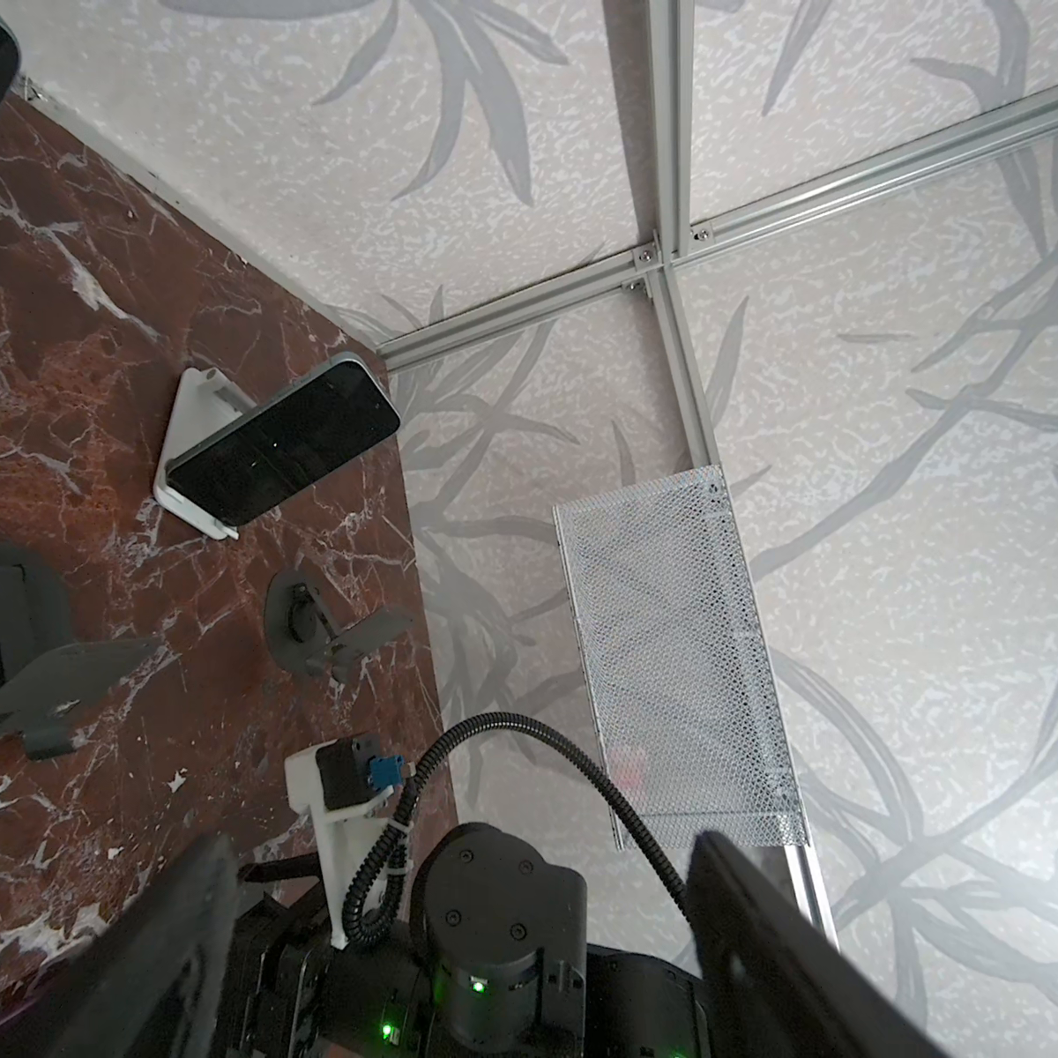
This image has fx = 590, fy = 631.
Does the right side of the frame lie nearer to the back phone near x=332, y=416 than the left side does?
no

If I add a logo on one half, which half keeps it off the part of the white stand near x=209, y=406, left or right?
right

